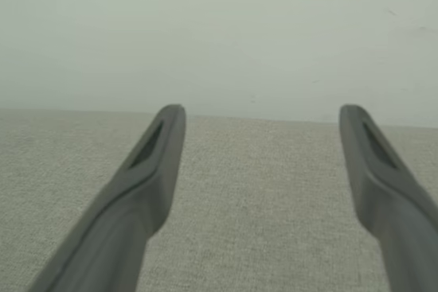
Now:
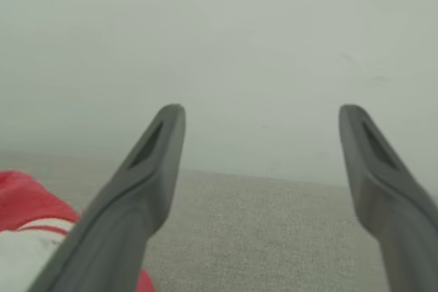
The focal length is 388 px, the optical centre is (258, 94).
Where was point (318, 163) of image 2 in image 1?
hidden
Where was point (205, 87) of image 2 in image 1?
[261, 50]
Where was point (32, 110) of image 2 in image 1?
[110, 81]
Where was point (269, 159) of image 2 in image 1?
[323, 112]
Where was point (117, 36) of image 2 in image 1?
[181, 9]
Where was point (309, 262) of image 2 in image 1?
hidden
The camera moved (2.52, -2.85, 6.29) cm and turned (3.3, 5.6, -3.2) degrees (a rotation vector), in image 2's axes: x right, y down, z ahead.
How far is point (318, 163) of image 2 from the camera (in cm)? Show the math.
Same point in image 1: hidden, so can't triangulate
Estimated depth ≈ 60.7 cm
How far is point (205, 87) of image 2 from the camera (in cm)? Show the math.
Same point in image 1: (261, 50)
Lens distortion: small
With the camera's turn undone = (261, 50) rotated by (-3.3, -5.6, 3.2) degrees = (225, 72)
Parallax in x = 225 - 205 = 20 px
Pixels from centre = 225 - 258 = -33 px
Depth = (focal length * move right - pixels from centre * move ahead) / parallax = (388 * 2.52 - (-33) * 6.29) / 20 = (977.76 - (-207.57)) / 20 = 1185.33 / 20 = 59.3 cm
